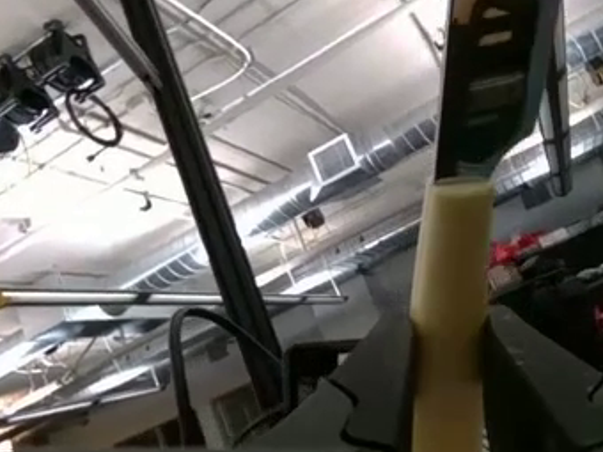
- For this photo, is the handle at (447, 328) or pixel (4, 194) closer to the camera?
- Should be the handle at (447, 328).
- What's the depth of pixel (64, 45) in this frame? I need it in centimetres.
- I'd estimate 258.1 centimetres.
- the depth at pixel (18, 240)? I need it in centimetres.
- Roughly 397.5 centimetres.
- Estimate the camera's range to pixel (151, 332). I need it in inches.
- I'd estimate 220.5 inches.
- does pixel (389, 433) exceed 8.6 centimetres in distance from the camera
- no
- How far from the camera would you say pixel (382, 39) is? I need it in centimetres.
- The camera is 333.2 centimetres from pixel (382, 39).
